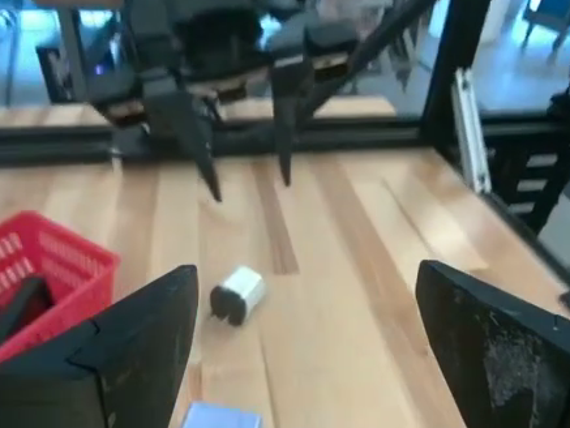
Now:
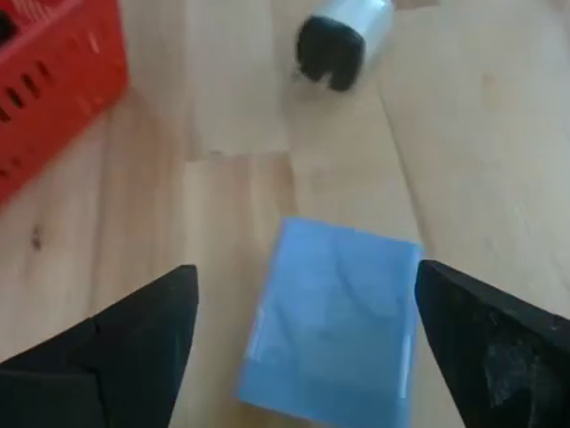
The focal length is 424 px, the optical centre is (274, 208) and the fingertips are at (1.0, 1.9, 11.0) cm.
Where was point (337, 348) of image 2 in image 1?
out of view
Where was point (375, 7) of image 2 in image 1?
[254, 281]
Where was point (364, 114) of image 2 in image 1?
[247, 340]
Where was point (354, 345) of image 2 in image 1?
out of view
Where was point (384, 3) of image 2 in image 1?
[260, 278]
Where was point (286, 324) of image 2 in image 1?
out of view
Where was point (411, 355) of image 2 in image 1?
out of view
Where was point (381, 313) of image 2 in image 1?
out of view
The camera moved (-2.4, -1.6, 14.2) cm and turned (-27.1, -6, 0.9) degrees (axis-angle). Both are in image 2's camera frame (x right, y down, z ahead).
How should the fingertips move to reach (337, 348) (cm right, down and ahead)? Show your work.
Match in image 1: out of view, so can't triangulate
Depth by eye ≈ 11.2 cm
Right of the camera = (x − centre x) × depth / focal length = (337 − 274) × 11.2 / 424 = 1.7 cm
Down from the camera = (y − centre y) × depth / focal length = (348 − 208) × 11.2 / 424 = 3.7 cm
From the fingertips = (right, down, depth) − fingertips = (1.7, 3.7, 11.2) − (1.0, 1.9, 11.0) = (0.7, 1.8, 0.2) cm
Would the fingertips close on that exact spot? maybe
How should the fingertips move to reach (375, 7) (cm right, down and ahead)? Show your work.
Match in image 1: (254, 281)
Lens distortion: small
Without the rotation = (254, 281) rotated by (27.1, 6, -0.9) degrees = (299, 75)
Shift in x = 299 − 375 = -76 px
Pixels from centre = 299 − 274 = 25 px
Depth = (focal length × move right − pixels from centre × move ahead) / shift = (424 × (-2.4) − 25 × 14.2) / (-76) = (-1017.6 − 355) / (-76) = -1372.6 / (-76) = 18.1 cm
Right of the camera = (x − centre x) × depth / focal length = (375 − 274) × 18.1 / 424 = 4.3 cm
Down from the camera = (y − centre y) × depth / focal length = (7 − 208) × 18.1 / 424 = -8.6 cm
From the fingertips = (right, down, depth) − fingertips = (4.3, -8.6, 18.1) − (1.0, 1.9, 11.0) = (3.3, -10.5, 7.1) cm
Would the fingertips close on that exact spot? no
